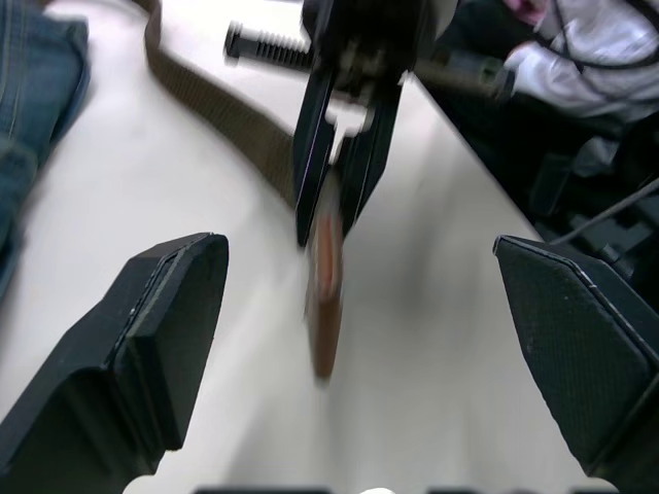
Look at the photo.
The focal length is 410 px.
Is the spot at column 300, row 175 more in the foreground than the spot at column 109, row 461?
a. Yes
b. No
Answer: b.
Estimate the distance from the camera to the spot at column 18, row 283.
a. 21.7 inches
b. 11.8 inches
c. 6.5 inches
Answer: c.
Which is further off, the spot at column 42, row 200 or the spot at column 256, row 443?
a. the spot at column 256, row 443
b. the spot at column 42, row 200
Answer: b.
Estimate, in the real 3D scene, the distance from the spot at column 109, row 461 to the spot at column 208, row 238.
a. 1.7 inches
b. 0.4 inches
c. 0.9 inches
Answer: a.
